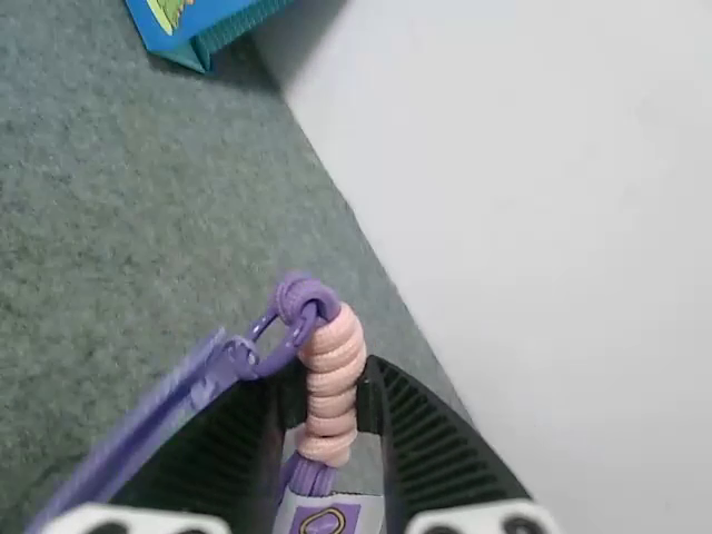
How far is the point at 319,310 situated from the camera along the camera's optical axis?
5.02 inches

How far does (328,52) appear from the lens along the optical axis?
0.523 metres

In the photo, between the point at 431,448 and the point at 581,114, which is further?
the point at 581,114

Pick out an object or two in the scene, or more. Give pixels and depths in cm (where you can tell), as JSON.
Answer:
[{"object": "pink coil", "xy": [328, 368], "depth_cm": 12.7}, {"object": "blue box", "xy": [189, 21]}]

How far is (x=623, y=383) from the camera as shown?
1.452 feet

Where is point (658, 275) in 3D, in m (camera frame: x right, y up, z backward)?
(0.244, -0.011, -0.401)

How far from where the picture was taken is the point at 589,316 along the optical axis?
1.449 ft

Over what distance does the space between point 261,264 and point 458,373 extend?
9.51 inches

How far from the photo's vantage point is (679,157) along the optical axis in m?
0.370

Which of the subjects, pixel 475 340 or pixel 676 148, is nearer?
pixel 676 148

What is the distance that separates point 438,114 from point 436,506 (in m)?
0.428

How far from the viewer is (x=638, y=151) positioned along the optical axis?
0.384 m

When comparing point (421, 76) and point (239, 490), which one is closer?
point (239, 490)

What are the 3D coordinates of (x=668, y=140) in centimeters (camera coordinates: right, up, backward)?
(23.3, 8.8, -37.0)

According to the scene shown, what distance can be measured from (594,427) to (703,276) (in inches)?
6.82

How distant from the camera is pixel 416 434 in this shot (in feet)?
0.324

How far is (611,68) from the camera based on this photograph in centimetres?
37.6

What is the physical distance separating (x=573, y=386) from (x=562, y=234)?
14.6cm
